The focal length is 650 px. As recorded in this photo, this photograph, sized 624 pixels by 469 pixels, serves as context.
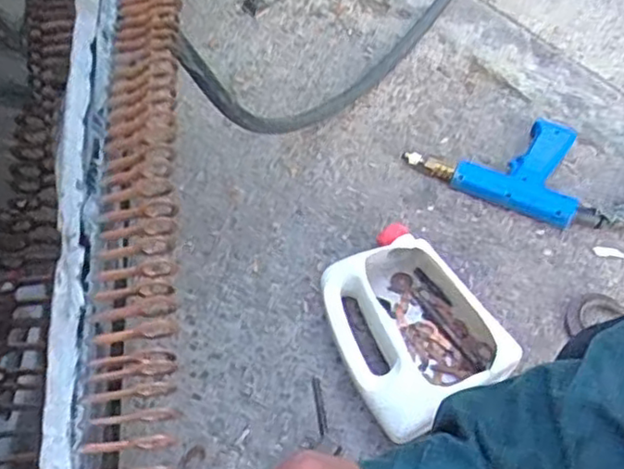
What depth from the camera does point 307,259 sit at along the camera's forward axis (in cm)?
91.0

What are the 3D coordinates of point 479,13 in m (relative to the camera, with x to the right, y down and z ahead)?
(0.287, -0.379, 1.123)

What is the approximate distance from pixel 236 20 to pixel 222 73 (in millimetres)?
120

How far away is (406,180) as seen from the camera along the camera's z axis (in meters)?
0.96

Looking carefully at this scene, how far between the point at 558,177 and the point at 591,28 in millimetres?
305

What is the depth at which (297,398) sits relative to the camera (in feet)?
2.67

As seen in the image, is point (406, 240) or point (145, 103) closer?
point (145, 103)

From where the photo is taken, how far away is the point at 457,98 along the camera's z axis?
3.387 feet

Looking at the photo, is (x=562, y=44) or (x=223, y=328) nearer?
(x=223, y=328)

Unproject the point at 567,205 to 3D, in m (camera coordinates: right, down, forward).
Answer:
(0.350, -0.040, 0.896)

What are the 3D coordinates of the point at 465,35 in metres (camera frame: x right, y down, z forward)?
(0.259, -0.335, 1.104)

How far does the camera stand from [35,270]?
41.6 centimetres

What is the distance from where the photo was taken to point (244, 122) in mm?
823

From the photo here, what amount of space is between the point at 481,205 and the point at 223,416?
1.508 feet

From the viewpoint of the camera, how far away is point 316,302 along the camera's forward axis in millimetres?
871

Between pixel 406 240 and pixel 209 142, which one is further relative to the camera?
pixel 209 142

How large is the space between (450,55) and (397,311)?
18.73 inches

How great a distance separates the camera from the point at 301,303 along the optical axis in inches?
34.42

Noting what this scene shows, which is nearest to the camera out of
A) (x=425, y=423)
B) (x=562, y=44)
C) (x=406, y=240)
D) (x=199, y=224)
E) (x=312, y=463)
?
(x=312, y=463)

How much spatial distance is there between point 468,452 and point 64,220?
0.28 metres

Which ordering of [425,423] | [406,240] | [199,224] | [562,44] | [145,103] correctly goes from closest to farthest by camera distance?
[145,103], [425,423], [406,240], [199,224], [562,44]

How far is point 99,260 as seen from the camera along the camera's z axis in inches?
16.60

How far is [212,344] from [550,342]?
434 millimetres
